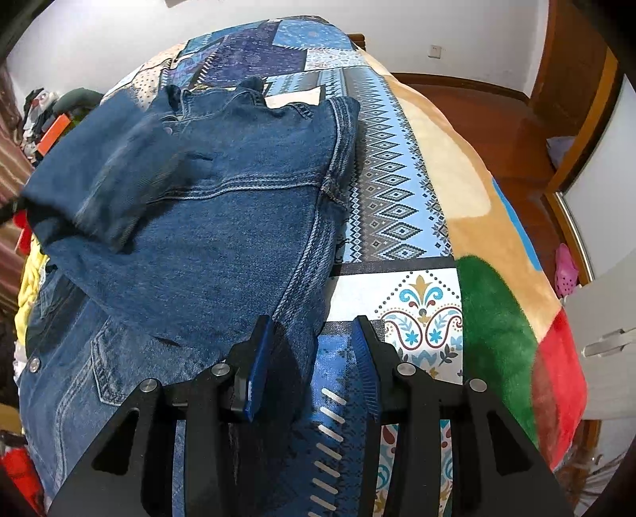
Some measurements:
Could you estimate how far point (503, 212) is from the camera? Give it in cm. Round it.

It's 16 centimeters away.

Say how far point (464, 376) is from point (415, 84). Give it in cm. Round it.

About 170 centimeters apart.

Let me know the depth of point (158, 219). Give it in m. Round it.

About 0.15 meters.

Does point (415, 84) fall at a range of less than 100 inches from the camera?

Yep.

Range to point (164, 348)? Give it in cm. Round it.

Somewhere near 12 centimeters.

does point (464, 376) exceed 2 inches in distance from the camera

Yep.

